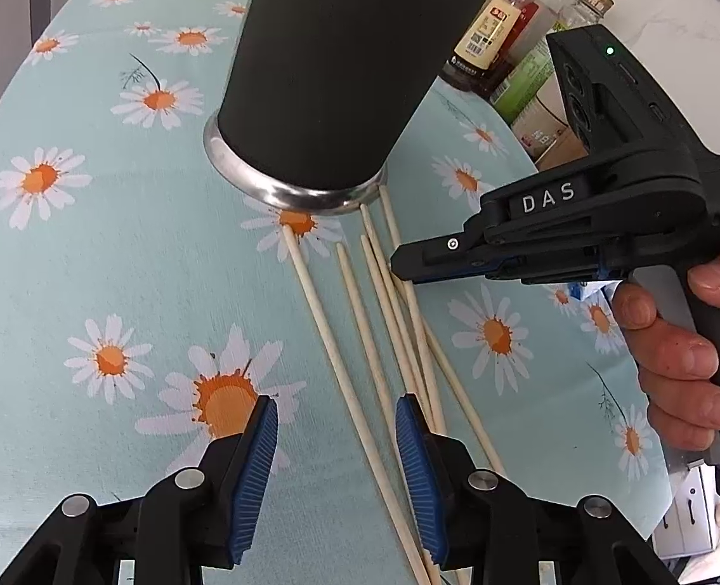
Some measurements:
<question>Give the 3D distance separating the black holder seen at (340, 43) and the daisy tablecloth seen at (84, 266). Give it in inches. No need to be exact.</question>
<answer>Roughly 6 inches.</answer>
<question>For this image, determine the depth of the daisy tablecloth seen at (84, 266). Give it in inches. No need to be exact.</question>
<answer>It's roughly 6 inches from the lens.</answer>
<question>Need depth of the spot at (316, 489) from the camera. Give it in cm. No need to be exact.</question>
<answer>Around 14 centimeters.</answer>
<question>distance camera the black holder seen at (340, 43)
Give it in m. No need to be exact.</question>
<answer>It's 0.14 meters away.</answer>
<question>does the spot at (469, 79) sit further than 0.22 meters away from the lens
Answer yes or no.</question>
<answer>Yes</answer>
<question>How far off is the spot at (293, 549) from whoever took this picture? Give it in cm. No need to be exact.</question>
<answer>13 centimeters from the camera.</answer>
